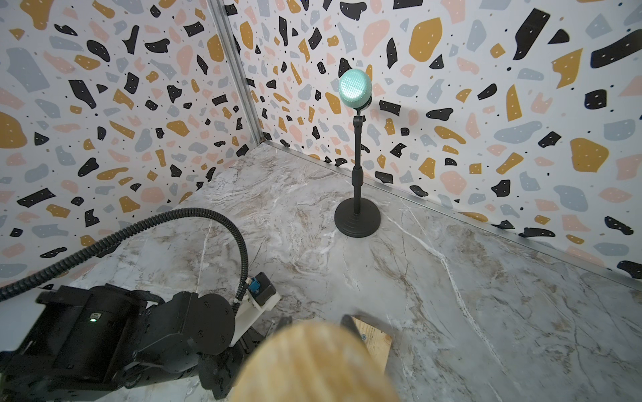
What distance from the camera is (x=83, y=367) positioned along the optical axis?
0.19m

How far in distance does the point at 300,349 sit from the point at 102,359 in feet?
0.79

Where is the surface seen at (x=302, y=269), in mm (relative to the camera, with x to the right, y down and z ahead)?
(-30, 144, 500)

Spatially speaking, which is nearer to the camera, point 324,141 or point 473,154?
point 473,154

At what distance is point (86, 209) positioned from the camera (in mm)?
588

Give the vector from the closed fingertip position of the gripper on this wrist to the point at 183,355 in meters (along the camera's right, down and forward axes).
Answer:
(-0.130, 0.092, 0.125)

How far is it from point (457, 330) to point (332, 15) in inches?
24.64

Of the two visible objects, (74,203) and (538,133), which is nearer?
(538,133)

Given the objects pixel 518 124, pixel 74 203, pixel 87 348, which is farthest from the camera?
pixel 74 203

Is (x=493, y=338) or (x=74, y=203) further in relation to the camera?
(x=74, y=203)

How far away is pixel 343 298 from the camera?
448 millimetres

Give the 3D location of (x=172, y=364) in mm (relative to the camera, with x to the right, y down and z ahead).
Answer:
(-144, 154, 225)

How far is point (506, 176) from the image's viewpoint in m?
0.47

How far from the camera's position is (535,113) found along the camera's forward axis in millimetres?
383

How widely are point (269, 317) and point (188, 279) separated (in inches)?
8.69

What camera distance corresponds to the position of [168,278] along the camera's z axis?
1.730 ft

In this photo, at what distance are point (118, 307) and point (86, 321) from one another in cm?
2.4

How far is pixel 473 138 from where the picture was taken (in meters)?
0.46

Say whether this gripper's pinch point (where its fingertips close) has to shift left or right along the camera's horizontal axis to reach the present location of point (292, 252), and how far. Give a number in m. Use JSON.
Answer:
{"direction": "left", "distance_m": 0.057}

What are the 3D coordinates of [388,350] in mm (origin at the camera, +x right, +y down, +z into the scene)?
(112, 216, 347)

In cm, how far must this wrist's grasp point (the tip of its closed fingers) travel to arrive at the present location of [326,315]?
37.0

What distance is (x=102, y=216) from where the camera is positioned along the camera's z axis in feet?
2.03

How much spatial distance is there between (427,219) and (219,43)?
770 mm

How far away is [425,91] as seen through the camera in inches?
18.40

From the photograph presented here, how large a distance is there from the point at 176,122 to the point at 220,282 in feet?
1.58

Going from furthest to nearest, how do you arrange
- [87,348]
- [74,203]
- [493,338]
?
[74,203], [493,338], [87,348]

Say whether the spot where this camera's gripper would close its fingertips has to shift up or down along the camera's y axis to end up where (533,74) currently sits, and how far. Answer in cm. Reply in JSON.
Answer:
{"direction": "up", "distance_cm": 23.7}
